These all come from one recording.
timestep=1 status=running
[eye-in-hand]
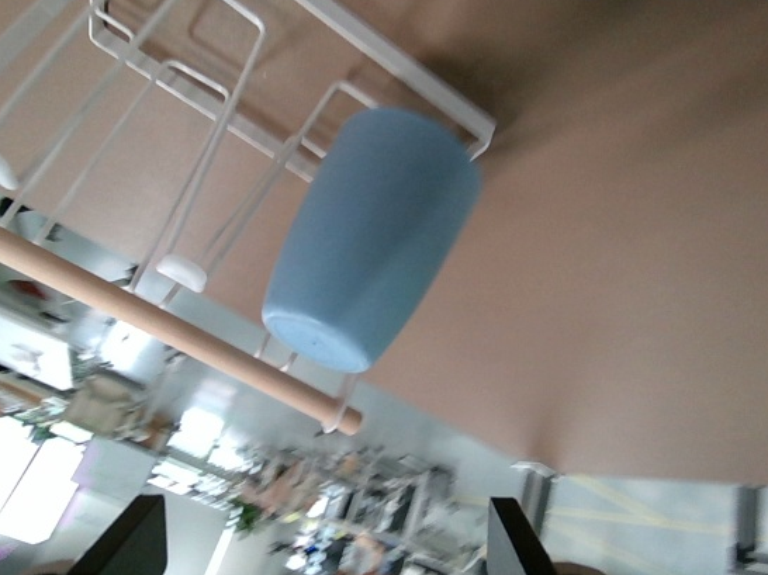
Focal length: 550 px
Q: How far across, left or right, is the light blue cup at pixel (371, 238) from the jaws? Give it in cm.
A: 1.3 centimeters right.
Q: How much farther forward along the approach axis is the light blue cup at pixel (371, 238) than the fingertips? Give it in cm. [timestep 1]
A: Approx. 7.0 centimeters.
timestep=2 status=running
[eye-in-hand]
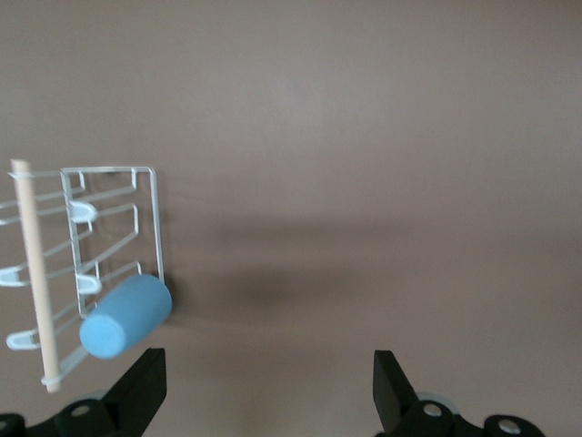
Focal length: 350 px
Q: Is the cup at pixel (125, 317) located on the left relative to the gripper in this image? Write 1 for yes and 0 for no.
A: 1
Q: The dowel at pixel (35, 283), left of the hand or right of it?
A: Left.
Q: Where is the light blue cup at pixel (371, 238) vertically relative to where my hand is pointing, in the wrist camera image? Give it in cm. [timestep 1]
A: 8.2 centimeters up.
